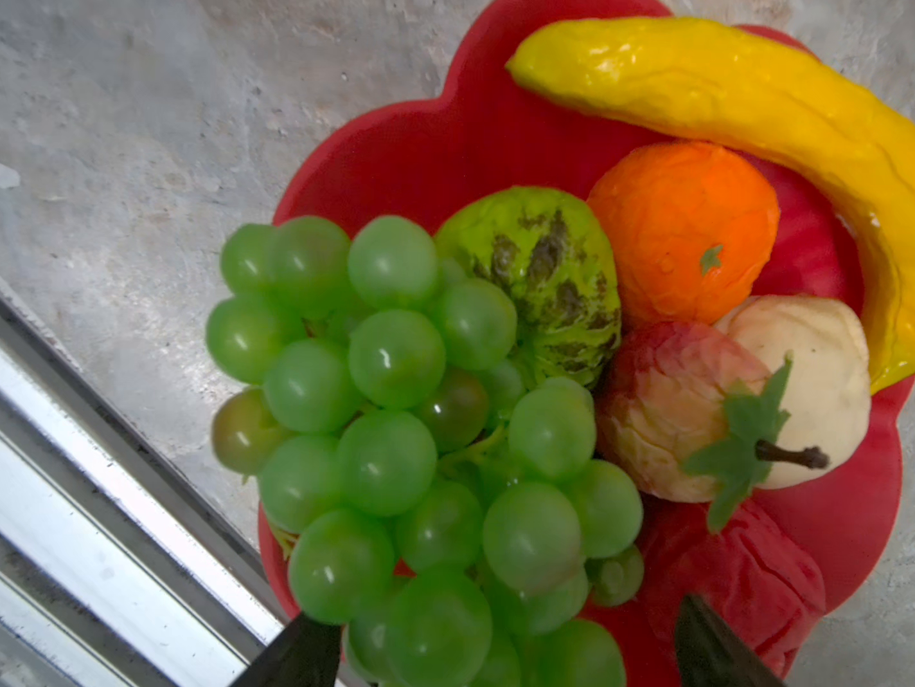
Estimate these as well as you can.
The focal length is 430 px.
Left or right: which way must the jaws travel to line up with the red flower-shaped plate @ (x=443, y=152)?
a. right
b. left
b
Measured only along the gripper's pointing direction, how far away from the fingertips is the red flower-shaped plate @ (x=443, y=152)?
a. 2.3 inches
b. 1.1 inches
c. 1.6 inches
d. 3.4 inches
d
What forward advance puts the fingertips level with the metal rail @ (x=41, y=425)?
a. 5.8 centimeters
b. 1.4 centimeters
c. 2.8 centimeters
a
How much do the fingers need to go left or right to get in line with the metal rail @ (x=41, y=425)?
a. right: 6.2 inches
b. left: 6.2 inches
b
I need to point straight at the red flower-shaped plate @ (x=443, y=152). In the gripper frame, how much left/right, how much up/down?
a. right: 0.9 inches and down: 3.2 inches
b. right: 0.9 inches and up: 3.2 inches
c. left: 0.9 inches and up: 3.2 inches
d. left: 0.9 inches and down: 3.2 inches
c
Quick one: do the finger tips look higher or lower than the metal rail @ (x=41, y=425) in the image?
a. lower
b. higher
a
